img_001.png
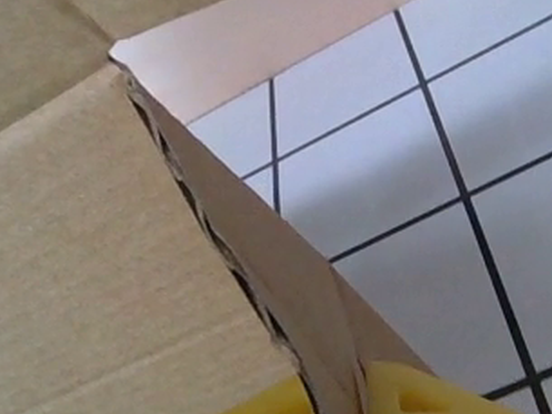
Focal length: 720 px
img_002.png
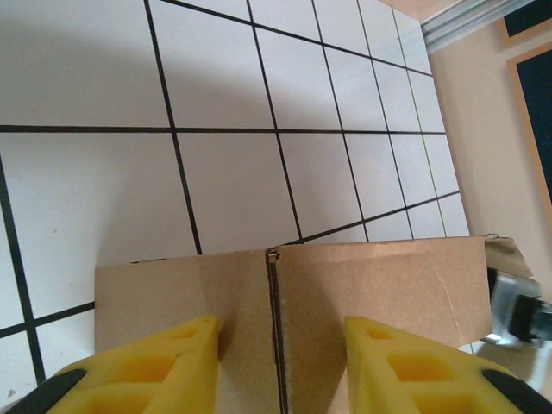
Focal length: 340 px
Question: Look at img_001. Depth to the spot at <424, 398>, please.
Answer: 8.3 cm.

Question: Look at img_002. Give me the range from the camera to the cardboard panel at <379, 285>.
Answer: Looks like 10.8 cm.

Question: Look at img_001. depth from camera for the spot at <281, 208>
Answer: Close to 39.6 cm.

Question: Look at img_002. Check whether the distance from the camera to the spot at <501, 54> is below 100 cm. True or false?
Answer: True.

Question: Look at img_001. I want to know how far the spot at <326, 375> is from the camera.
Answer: About 7.5 cm from the camera.

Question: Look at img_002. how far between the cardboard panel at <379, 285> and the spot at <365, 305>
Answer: Close to 1.0 cm.

